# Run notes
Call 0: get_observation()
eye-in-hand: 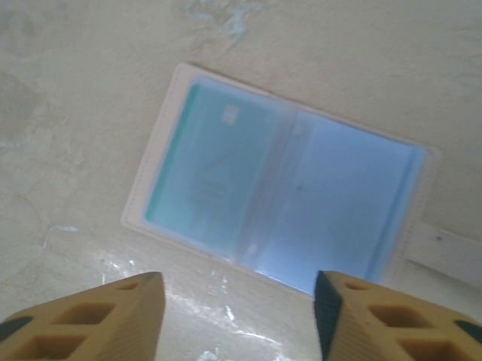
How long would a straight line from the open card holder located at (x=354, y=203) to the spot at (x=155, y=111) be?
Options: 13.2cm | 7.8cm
13.2cm

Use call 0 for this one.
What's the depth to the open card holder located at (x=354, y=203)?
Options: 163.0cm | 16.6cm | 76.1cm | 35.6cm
16.6cm

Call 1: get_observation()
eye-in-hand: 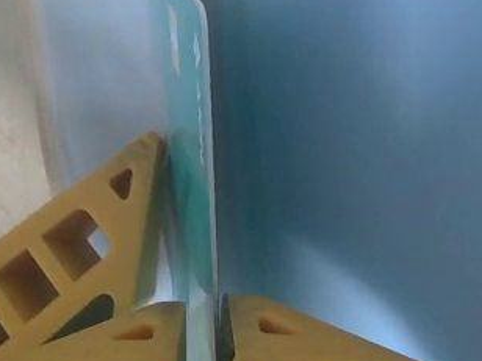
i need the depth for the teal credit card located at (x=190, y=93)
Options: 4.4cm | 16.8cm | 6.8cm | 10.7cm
10.7cm

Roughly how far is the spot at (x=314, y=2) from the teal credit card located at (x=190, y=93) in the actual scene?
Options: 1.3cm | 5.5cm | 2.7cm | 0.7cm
2.7cm

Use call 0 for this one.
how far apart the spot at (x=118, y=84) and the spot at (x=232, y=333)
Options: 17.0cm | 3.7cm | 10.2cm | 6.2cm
17.0cm

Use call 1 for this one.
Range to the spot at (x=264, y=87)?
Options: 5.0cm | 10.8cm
10.8cm

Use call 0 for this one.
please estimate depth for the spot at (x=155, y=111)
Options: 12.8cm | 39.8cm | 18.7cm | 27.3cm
18.7cm

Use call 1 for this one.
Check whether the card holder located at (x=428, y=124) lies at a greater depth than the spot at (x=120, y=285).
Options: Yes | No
No

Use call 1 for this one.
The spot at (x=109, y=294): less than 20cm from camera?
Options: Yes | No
Yes

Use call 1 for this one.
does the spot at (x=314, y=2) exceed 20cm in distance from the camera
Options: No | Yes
No

